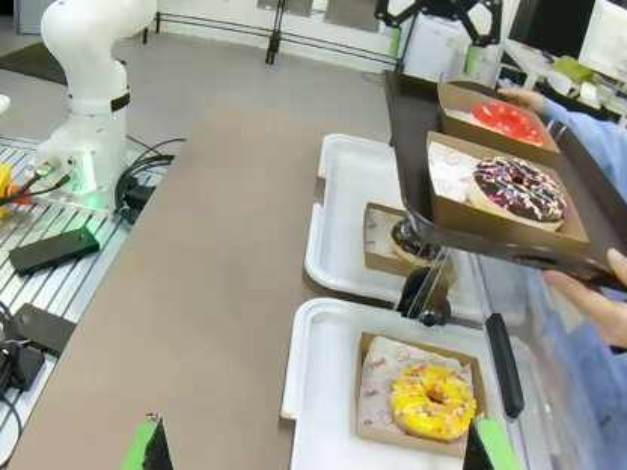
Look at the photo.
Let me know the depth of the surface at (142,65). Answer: That's 139.9 in.
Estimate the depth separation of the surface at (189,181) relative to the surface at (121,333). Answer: 11.1 in more distance.
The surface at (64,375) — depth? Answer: Maybe 20.0 in.
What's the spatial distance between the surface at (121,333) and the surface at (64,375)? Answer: About 3.3 in.
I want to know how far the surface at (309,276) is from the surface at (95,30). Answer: 21.0 in or so.
